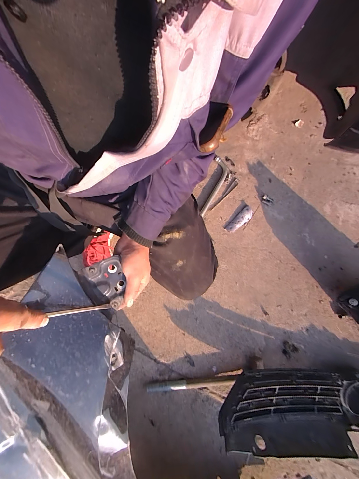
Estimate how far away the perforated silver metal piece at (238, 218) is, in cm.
77.5
